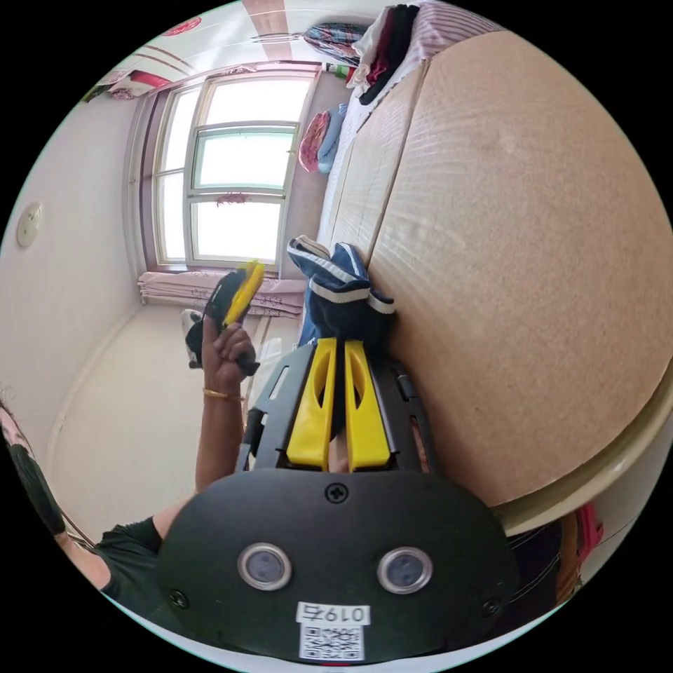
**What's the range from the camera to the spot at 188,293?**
Around 3.07 m.

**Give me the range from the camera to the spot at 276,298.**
Around 3.40 m.

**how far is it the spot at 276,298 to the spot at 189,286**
Around 1.76 m.

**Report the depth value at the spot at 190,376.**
Around 2.35 m.

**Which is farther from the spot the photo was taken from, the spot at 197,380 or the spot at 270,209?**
The spot at 270,209.

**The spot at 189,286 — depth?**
Around 3.00 m.

